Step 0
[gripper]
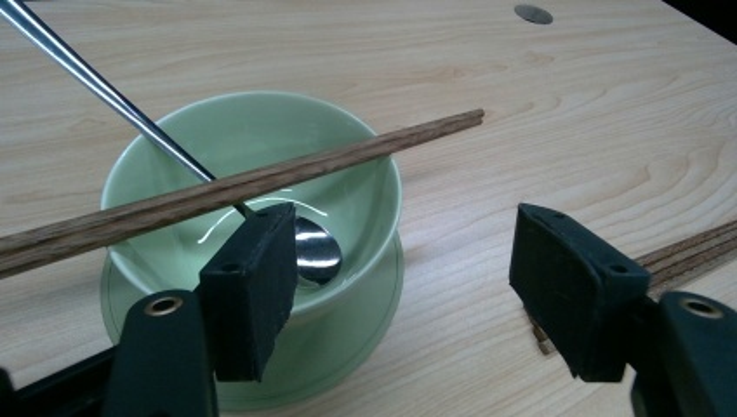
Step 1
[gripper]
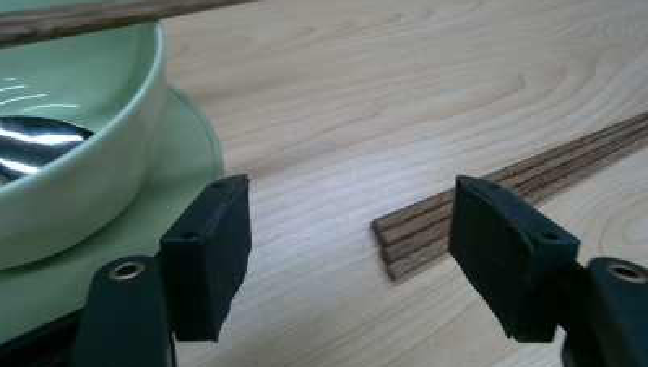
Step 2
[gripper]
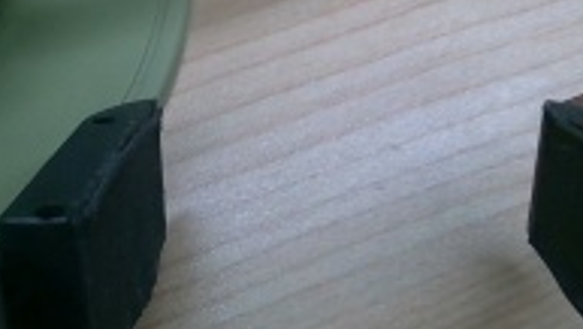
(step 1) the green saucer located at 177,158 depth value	0.169 meters
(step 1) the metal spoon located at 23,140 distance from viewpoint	0.124 meters
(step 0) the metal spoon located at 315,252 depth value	0.192 meters
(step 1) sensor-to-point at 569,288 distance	0.067 meters
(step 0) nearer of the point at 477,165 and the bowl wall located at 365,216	the bowl wall located at 365,216
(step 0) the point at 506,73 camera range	0.370 meters
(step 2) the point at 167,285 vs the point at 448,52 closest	the point at 167,285
